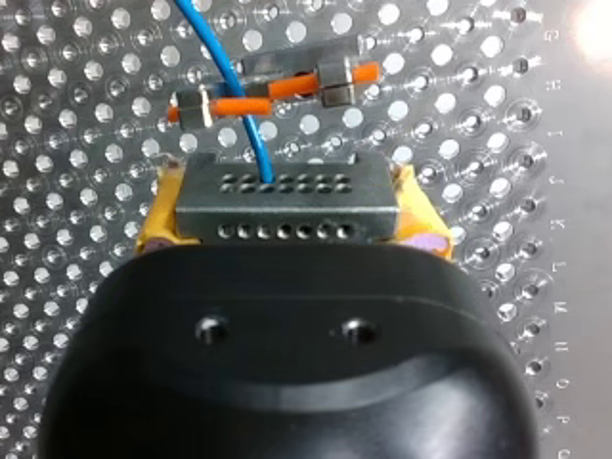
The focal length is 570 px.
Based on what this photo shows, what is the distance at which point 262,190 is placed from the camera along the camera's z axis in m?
0.145

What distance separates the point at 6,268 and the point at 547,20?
295 mm

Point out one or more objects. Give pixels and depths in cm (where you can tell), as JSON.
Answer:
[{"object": "blue cable", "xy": [234, 75]}, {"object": "connector", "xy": [284, 190], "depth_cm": 14.6}, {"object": "clip", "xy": [337, 81], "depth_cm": 12.5}]

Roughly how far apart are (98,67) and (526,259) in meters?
0.221

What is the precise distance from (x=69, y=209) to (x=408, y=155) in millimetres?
176

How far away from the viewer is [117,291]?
0.096m

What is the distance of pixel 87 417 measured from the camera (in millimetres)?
83

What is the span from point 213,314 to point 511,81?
0.204 m

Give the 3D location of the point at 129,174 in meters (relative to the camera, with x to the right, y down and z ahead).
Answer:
(-0.090, -0.028, 0.286)

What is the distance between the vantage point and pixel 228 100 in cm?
13.7

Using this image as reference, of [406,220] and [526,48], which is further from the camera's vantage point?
[526,48]

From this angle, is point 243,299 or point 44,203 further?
point 44,203

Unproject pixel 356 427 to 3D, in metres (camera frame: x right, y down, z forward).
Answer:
(0.007, 0.026, 0.077)

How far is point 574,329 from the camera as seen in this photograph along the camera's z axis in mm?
276

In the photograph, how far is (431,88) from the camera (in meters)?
0.254

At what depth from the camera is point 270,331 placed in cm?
8.6

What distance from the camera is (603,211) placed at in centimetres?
25.9

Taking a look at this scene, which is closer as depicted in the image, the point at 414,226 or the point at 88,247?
the point at 414,226
